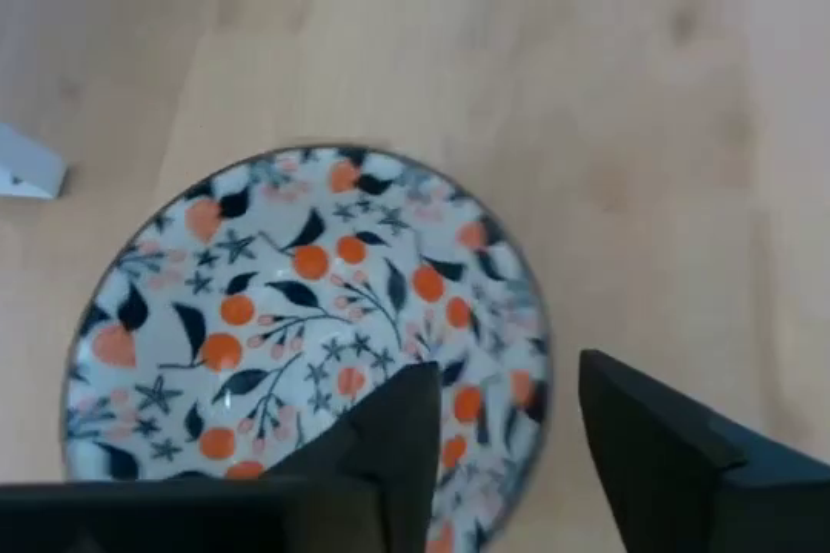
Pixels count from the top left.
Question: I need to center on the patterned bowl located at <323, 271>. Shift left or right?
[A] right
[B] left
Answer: B

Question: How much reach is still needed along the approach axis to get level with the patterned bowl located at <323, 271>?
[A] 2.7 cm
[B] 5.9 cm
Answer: B

